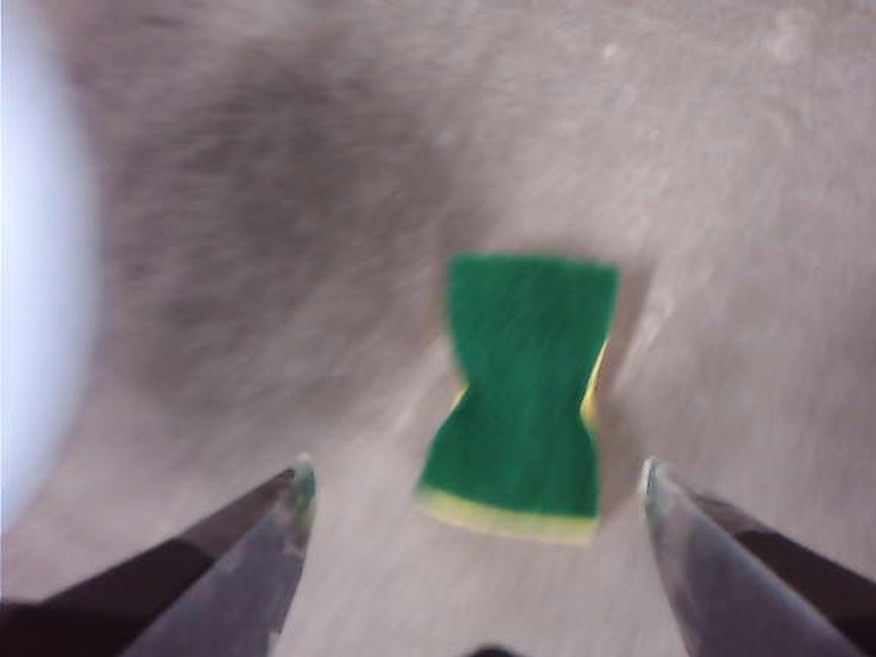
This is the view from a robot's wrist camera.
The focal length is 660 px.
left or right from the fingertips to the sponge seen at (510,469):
right
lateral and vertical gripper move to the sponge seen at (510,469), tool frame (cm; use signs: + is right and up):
[1.1, -5.7]
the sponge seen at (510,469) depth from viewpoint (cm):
24.4
